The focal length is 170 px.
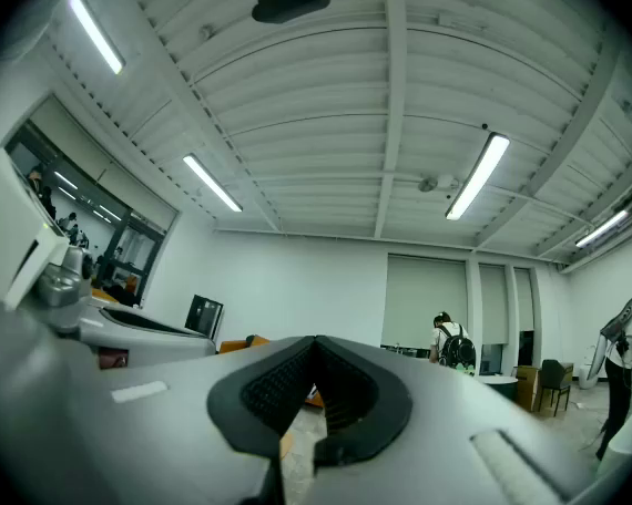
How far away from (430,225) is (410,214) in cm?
45.8

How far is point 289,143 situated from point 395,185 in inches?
52.58

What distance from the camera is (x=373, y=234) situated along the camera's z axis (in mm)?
2808

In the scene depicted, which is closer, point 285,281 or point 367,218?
point 367,218

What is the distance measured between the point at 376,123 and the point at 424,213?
149.4cm

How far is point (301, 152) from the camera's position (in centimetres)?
173.7

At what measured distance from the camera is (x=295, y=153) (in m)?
1.764

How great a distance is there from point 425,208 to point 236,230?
3737 millimetres

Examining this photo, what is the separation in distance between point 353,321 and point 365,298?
0.414 m

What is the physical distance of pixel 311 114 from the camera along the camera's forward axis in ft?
4.293

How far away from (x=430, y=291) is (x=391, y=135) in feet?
7.970

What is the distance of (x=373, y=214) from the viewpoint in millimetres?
2493

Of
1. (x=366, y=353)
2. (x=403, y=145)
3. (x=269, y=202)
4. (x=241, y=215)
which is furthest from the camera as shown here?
(x=241, y=215)

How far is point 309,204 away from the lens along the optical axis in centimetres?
260.8

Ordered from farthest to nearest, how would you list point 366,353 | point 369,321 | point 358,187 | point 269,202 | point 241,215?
point 241,215 → point 269,202 → point 369,321 → point 358,187 → point 366,353

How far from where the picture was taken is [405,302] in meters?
2.466

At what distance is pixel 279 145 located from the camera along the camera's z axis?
5.555ft

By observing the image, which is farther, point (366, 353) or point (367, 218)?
point (367, 218)

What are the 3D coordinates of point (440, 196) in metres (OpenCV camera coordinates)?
(1.600, -0.722, 1.801)

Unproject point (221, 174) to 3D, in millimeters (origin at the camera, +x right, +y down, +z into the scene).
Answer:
(-1470, -1217, 2262)

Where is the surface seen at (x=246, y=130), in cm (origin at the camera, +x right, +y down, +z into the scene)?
(-76.6, -135.8, 153.5)

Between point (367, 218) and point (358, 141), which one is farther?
point (367, 218)

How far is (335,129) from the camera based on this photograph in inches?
55.46
